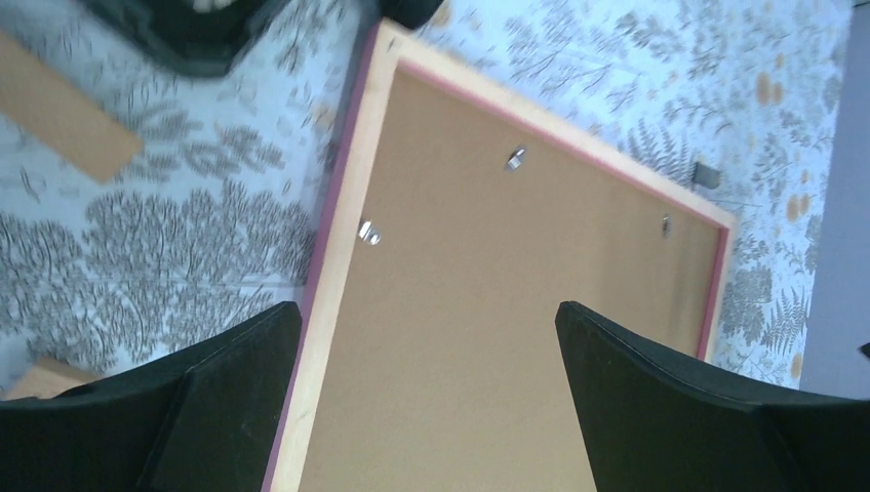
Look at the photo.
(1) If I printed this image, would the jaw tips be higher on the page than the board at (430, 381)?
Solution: yes
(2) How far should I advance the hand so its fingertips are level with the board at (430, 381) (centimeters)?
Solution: 3.7
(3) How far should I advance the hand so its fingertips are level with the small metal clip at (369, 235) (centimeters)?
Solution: 8.9
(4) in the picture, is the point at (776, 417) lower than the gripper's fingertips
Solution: yes
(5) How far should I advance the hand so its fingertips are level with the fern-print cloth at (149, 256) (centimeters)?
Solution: 4.8
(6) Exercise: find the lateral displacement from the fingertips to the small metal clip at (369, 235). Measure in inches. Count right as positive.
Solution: -1.4
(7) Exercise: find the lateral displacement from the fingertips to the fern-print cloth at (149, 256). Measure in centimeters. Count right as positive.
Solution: -13.3
